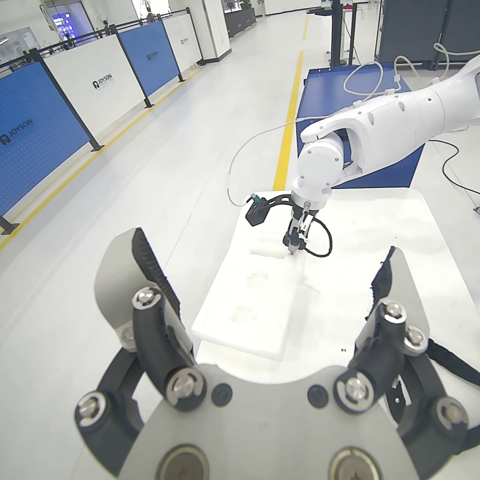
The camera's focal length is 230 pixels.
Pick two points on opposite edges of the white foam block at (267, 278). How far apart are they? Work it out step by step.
Actual size ≈ 20.2 cm
Opposite edges: (221, 266), (297, 287)
Size in the image = sqrt((297 - 221)^2 + (287 - 266)^2) = 79 px
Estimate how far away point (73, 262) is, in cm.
158.2
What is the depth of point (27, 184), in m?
2.127
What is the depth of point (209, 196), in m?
1.874
